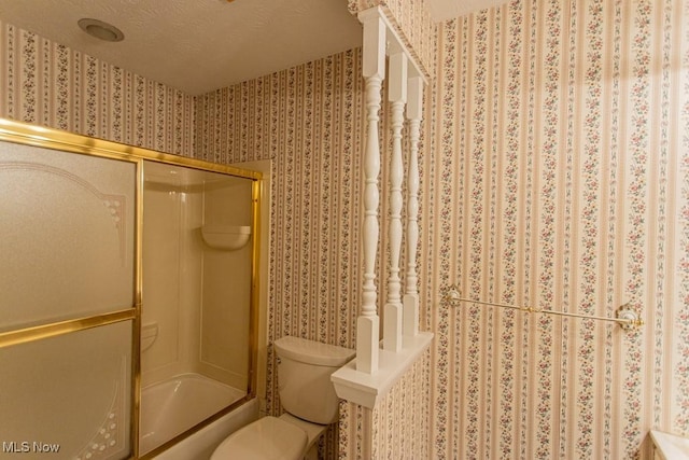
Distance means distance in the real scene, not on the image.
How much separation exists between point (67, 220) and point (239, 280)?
1.02 metres

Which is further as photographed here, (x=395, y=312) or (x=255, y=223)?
(x=255, y=223)

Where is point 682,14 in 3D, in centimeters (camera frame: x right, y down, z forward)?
(119, -76, 110)

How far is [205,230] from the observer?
2189 mm

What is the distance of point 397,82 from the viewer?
3.87 feet

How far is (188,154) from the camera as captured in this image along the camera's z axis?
7.83ft

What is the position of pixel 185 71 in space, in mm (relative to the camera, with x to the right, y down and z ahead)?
(-1006, -1003, 1980)

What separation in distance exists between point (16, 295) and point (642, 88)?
7.64 feet

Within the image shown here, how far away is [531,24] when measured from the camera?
1305mm

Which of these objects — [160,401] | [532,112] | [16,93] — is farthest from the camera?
[160,401]

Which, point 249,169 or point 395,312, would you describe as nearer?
point 395,312

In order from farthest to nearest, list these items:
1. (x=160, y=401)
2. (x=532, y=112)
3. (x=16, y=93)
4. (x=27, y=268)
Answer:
1. (x=160, y=401)
2. (x=16, y=93)
3. (x=532, y=112)
4. (x=27, y=268)

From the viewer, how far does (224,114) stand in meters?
2.22

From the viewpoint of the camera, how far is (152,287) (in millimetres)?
2033

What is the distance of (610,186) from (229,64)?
202cm

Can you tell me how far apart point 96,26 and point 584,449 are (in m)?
2.85

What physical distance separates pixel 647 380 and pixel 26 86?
3005 mm

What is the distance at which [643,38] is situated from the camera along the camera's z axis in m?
1.14

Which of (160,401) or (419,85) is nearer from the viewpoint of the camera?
(419,85)

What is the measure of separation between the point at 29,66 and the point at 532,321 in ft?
8.79

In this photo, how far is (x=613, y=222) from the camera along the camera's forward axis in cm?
118

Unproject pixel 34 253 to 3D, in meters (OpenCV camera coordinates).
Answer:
(-1.10, 0.08, 1.11)

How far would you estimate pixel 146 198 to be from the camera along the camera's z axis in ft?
6.15
